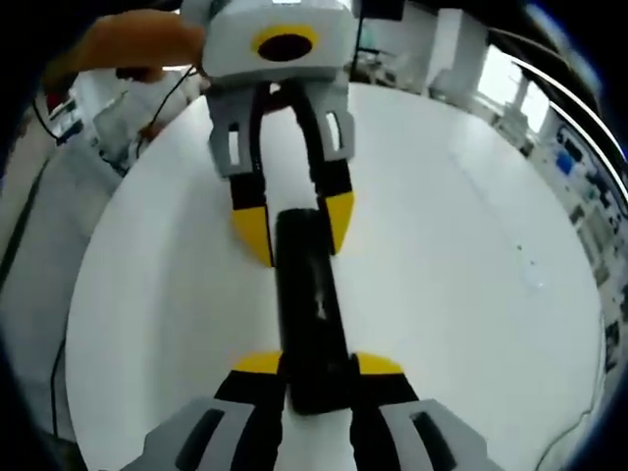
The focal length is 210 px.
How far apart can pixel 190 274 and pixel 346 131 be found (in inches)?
6.41

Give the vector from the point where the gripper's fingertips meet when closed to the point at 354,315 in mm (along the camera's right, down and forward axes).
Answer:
(16, -10, 14)

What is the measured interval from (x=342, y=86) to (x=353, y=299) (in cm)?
15.0

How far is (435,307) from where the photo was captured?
14.5 centimetres

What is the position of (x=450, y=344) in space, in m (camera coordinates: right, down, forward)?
(0.108, 0.075, 0.128)

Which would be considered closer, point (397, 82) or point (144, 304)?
point (144, 304)

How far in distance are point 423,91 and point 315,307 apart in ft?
8.591

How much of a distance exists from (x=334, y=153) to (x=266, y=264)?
93mm

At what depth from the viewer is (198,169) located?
229mm

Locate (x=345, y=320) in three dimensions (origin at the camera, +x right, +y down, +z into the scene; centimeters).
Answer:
(2.1, 4.8, 14.0)

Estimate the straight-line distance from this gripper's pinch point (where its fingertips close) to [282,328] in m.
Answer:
0.034

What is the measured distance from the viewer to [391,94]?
47.6 centimetres

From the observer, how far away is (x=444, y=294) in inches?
5.95

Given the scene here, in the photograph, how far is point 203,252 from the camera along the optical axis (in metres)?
0.164

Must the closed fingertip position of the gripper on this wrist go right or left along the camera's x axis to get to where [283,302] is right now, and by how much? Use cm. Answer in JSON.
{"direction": "left", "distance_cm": 3.3}

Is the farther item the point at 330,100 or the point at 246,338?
the point at 246,338

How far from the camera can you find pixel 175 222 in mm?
181

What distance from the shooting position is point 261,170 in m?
0.126

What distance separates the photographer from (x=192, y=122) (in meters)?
0.329

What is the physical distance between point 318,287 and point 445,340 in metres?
0.112

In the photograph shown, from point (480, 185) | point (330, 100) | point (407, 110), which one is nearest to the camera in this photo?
point (330, 100)

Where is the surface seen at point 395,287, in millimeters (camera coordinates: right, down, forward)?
(63, 28, 155)

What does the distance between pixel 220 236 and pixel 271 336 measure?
0.099 meters

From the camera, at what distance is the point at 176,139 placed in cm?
28.7

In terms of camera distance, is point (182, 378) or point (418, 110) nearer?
point (182, 378)

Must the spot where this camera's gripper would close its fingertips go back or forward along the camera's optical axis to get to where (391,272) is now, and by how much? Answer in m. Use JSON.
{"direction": "forward", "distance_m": 0.034}

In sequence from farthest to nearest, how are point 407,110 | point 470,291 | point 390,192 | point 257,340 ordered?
point 407,110
point 390,192
point 470,291
point 257,340
